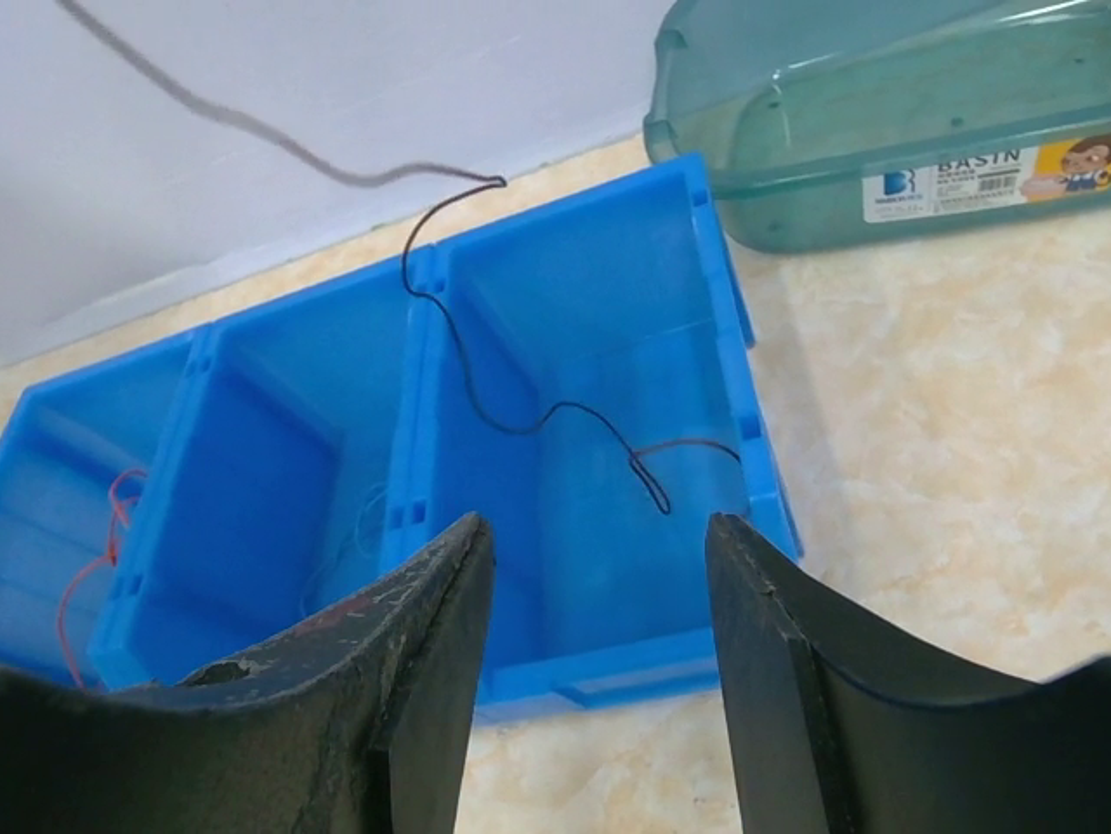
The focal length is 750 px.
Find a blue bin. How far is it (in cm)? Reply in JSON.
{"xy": [587, 287], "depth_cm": 43.2}
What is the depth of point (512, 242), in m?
0.403
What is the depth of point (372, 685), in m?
0.074
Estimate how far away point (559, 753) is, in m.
0.351
